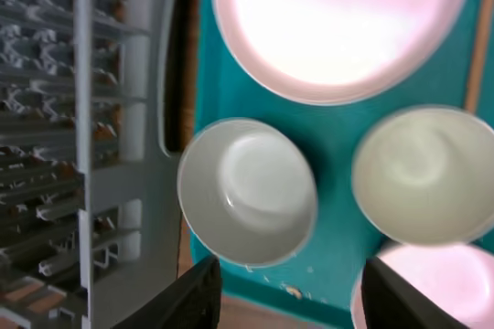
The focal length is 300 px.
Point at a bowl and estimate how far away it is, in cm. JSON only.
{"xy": [248, 193], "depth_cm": 27.7}
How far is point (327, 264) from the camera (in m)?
0.27
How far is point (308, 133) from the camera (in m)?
0.26
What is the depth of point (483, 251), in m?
0.19
